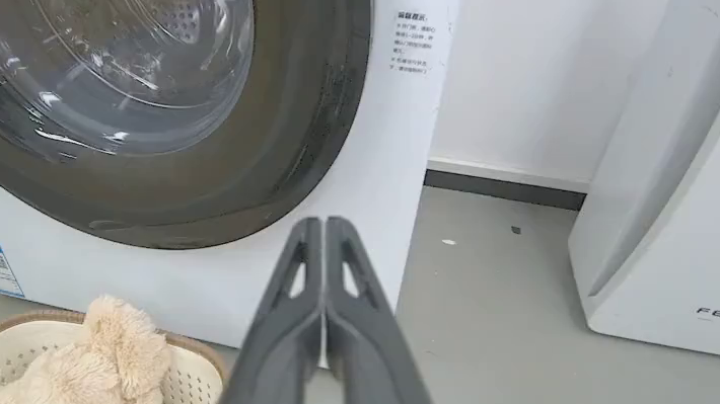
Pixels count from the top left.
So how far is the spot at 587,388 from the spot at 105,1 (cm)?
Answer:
The distance is about 76.4 cm.
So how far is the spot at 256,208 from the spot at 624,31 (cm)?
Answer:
The distance is about 70.3 cm.
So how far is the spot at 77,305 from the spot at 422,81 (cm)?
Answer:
The distance is about 57.6 cm.
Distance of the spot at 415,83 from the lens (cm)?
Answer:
Somewhere near 40.6 cm.
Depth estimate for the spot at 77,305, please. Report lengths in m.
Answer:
The spot at 77,305 sits about 0.670 m away.
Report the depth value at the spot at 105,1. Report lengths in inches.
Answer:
Roughly 17.6 in from the viewpoint.
